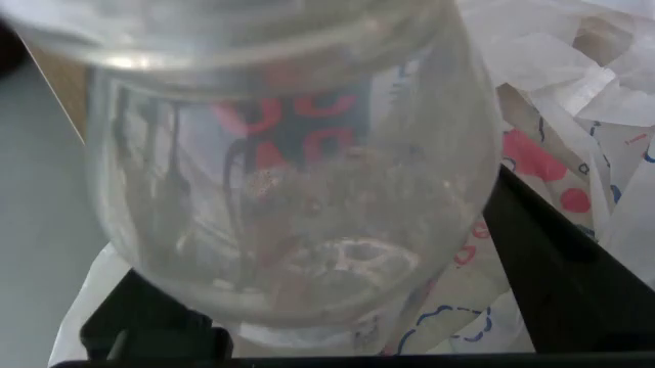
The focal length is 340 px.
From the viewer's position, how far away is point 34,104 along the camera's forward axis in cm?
117.8
